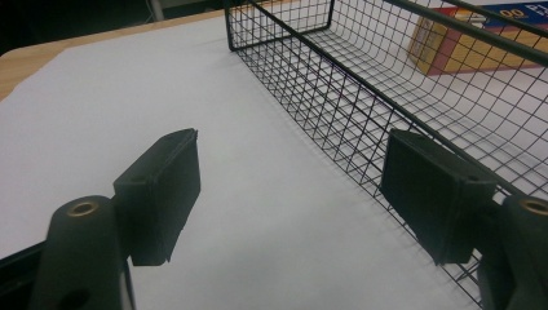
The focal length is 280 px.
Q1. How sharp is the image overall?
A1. It is a bit soft and grainy, though the main shapes are clear.

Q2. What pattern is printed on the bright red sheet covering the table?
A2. The sheet is plain white

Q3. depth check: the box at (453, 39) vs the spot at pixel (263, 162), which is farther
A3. the box at (453, 39)

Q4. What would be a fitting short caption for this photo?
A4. Gripper beside a wire basket

